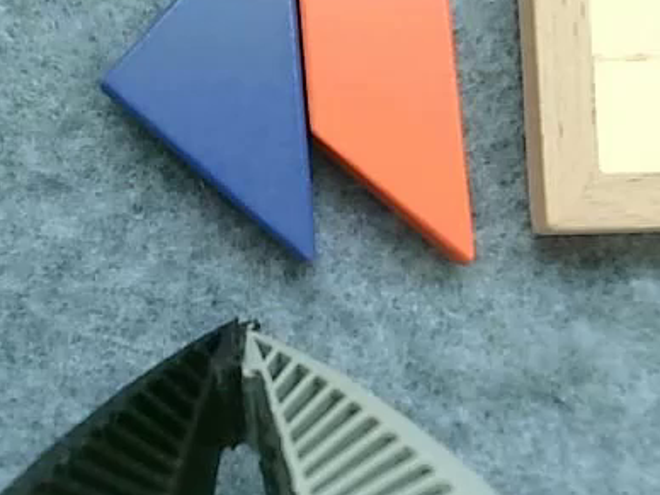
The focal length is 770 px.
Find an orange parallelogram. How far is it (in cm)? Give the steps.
Position in the image: (378, 45)
Edge pixels: (305, 68), (454, 53)
Span in the image = √((454 − 305)² + (68 − 53)²) = 150 px
True span ≈ 2.5 cm
Depth = focal length × true span ÷ span in the image = 770 × 2.5 ÷ 150 = 12.8 cm
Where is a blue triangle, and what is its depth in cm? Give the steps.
Position in the image: (211, 79)
Edge pixels: (102, 86), (301, 71)
Span in the image = √((301 − 102)² + (86 − 71)²) = 200 px
True span ≈ 3.3 cm
Depth = focal length × true span ÷ span in the image = 770 × 3.3 ÷ 200 = 12.7 cm
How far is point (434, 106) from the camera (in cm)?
12.7
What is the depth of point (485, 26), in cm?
13.7
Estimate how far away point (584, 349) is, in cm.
13.1
